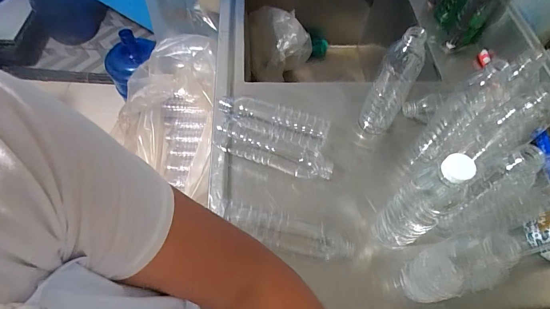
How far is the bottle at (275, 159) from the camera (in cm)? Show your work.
Endpoints: (217, 133), (332, 174)
True size: about 21.2 cm
Size in pixels = sqrt((332 - 217)^2 + (174 - 133)^2) = 122 px
Focal length: about 320 px
Depth = focal length * true size / size in pixels = 320 * 21.2 / 122 = 55.6 cm
